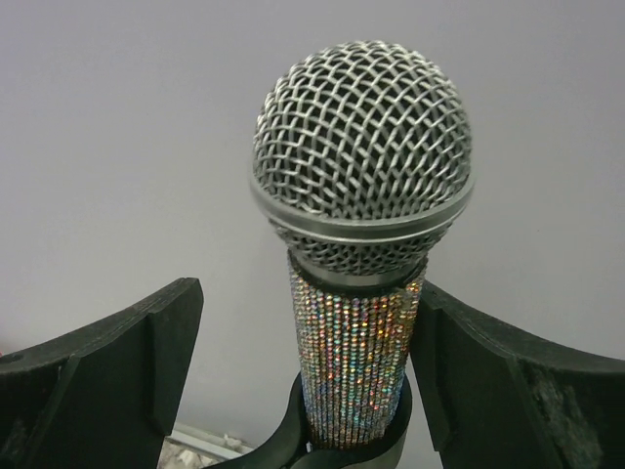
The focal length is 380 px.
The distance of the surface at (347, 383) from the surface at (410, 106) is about 7.4 centimetres.
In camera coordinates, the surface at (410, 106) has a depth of 6.9 centimetres.
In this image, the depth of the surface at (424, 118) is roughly 6.9 centimetres.
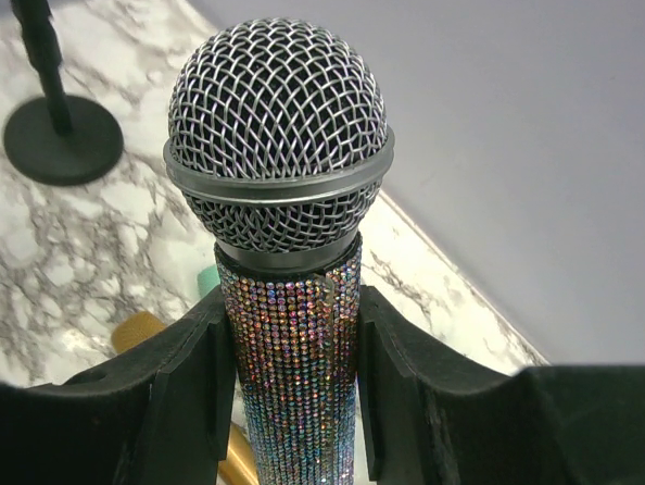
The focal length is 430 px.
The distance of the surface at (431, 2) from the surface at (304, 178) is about 39.0 centimetres.
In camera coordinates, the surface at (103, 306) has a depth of 38.8 centimetres.
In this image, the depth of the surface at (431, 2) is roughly 39.4 centimetres.
